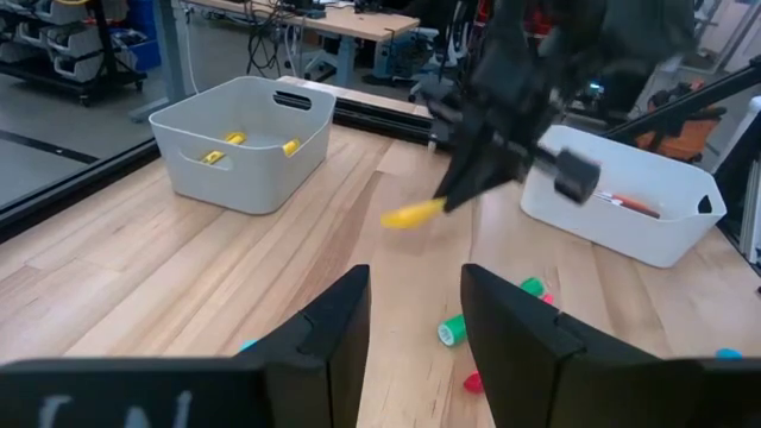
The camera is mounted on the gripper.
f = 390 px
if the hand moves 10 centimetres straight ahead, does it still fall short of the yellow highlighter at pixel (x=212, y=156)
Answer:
Yes
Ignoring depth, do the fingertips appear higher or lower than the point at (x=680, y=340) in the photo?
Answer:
Higher
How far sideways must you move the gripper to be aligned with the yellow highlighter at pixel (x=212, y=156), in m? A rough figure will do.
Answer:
Left by 0.18 metres
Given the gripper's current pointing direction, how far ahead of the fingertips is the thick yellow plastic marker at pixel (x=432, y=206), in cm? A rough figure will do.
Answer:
Approx. 24 centimetres
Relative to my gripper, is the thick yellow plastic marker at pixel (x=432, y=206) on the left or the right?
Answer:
Right
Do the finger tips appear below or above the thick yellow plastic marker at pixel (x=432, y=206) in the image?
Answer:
Below
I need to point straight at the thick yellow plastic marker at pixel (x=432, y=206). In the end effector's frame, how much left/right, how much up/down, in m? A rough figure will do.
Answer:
Right by 0.03 metres, down by 0.06 metres
